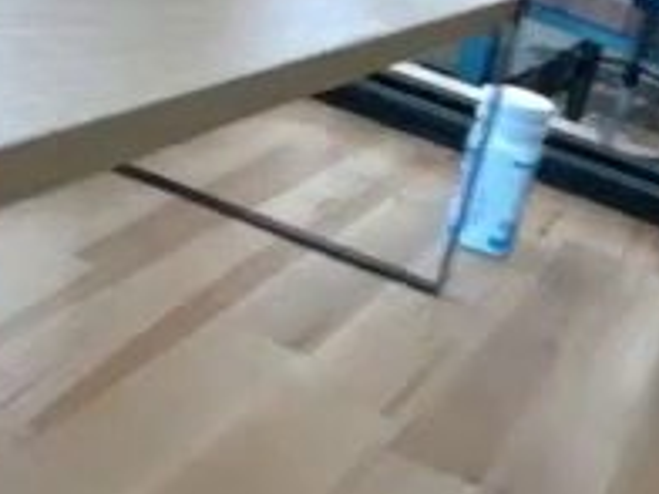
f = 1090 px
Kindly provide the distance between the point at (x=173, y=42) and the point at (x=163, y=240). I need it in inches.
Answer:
10.2
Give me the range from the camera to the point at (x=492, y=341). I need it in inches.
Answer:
19.9
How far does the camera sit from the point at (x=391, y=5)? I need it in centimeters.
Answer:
38.2
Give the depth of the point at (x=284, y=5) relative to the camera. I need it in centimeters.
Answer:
34.3
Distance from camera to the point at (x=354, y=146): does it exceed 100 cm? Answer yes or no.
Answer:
No.
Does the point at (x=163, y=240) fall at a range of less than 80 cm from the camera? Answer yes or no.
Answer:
Yes.
